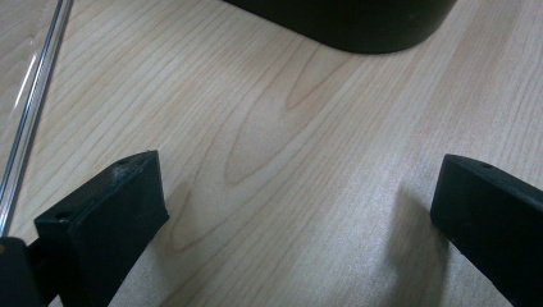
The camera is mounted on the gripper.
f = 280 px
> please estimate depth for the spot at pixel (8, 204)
Approximately 96 mm.
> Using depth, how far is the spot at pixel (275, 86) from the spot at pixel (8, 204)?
Approximately 106 mm.
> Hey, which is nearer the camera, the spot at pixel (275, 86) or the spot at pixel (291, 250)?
The spot at pixel (291, 250).
